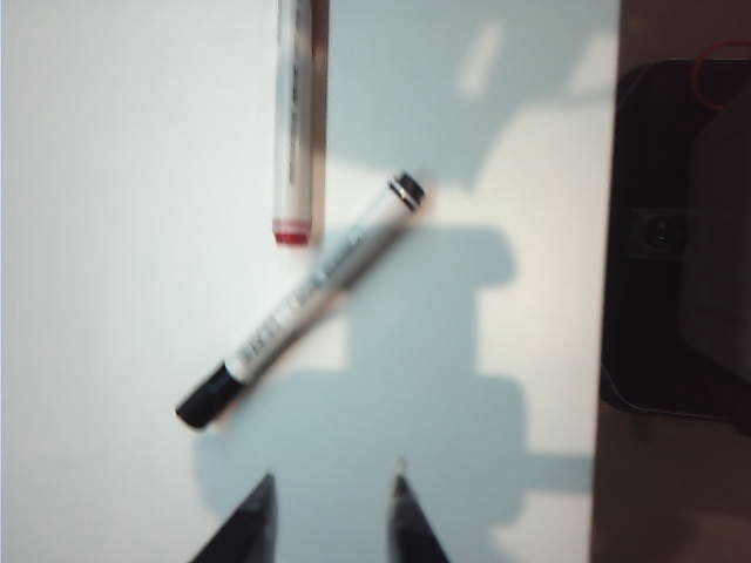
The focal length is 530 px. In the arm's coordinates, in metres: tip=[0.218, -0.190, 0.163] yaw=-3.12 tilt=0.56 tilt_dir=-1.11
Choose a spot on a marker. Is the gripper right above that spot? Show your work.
Marker: pixel (392, 208)
Where the gripper would land: (445, 373)
Gap right in the image ≈ -0.022 m
Gap up in the image ≈ 0.068 m
Image right, in the arm's axes = (cos(yaw), sin(yaw)) = (cos(-3.12), sin(-3.12)) = (-1.000, -0.022)
Image up, in the arm's axes = (-sin(yaw), cos(yaw)) = (0.022, -1.000)
Move = gap right × image right + gap up × image up = -0.022 × (-1.000, -0.022) + 0.068 × (0.022, -1.000) = (0.023, -0.068) m
Target = tip + move = (0.218, -0.190) + (0.023, -0.068) = (0.241, -0.258) m
Distance to move = √(0.023² + (-0.068)²) = 0.072 m
Lined up (within 0.02 m)? 0.072 ≥ 0.02, so no
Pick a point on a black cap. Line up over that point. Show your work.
Black cap: pixel (215, 393)
Where the gripper would land: (445, 373)
Gap right in the image ≈ -0.097 m
Gap up in the image ≈ -0.013 m
Image right, in the arm's axes = (cos(yaw), sin(yaw)) = (cos(-3.12), sin(-3.12)) = (-1.000, -0.022)
Image up, in the arm's axes = (-sin(yaw), cos(yaw)) = (0.022, -1.000)
Move = gap right × image right + gap up × image up = -0.097 × (-1.000, -0.022) + (-0.013) × (0.022, -1.000) = (0.097, 0.015) m
Target = tip + move = (0.218, -0.190) + (0.097, 0.015) = (0.315, -0.175) m
Distance to move = √(0.097² + 0.015²) = 0.098 m
Lined up before the move (within 0.02 m)? 0.098 ≥ 0.02, so no
